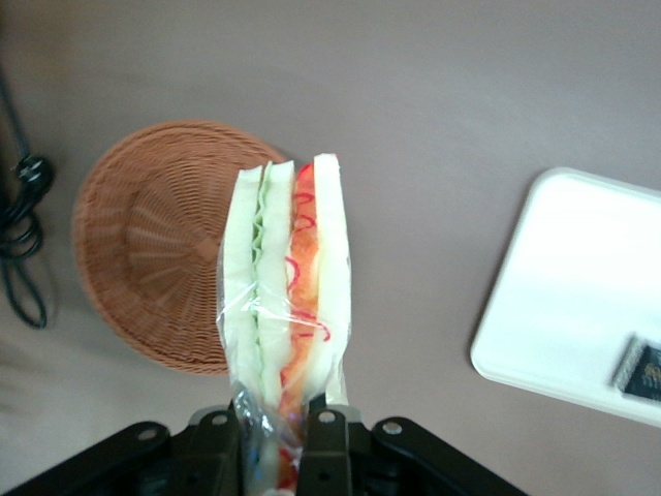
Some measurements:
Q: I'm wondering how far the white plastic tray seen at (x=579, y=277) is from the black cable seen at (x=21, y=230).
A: Roughly 69.5 cm.
